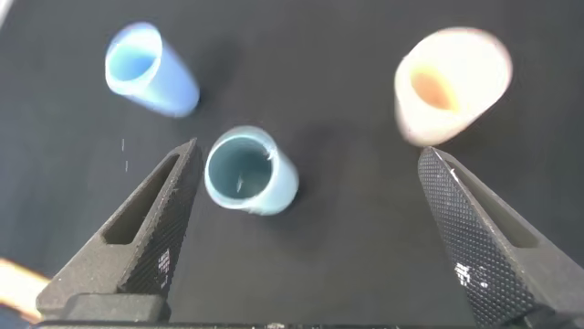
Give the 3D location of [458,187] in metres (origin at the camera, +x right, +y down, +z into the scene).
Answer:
(0.057, 0.007, 0.100)

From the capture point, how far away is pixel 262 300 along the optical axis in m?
0.34

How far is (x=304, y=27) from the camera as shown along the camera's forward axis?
1.349 ft

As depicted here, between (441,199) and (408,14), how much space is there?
0.35 metres

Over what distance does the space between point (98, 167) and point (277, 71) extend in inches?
12.24

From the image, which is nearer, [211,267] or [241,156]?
[241,156]

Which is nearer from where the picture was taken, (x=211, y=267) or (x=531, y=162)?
(x=531, y=162)

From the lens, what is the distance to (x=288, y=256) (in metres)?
0.34

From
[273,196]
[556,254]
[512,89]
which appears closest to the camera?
[556,254]

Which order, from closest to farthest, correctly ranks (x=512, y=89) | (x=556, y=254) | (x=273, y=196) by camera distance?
(x=556, y=254) → (x=273, y=196) → (x=512, y=89)

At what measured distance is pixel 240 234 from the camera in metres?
0.36

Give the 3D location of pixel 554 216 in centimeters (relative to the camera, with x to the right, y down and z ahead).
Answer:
(25.8, 4.7, 28.6)

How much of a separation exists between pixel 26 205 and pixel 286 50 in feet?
1.58

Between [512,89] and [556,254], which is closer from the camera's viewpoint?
[556,254]

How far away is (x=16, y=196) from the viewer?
0.48 meters

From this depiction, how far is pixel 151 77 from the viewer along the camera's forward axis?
13.19 inches

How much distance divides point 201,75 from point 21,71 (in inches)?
15.79

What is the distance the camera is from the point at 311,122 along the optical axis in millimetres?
376

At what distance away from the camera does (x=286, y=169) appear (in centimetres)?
30.0

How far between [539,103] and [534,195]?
0.328 ft

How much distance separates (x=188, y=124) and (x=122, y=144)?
0.12 metres

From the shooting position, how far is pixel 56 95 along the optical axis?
51.6cm

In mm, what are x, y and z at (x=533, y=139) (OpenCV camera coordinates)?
(255, -30, 307)
